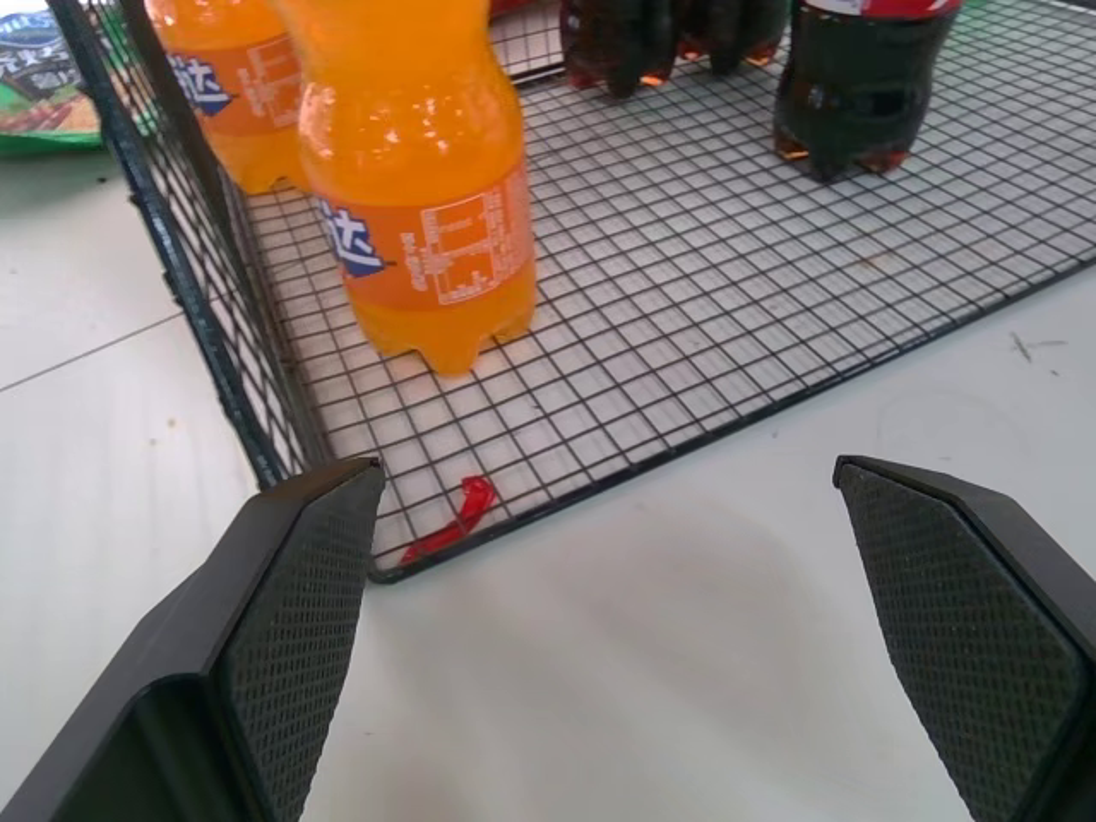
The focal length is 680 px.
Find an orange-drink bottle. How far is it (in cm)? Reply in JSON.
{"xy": [413, 153], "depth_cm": 16.7}
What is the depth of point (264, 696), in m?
0.07
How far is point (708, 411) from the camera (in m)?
0.20
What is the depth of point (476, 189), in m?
0.18
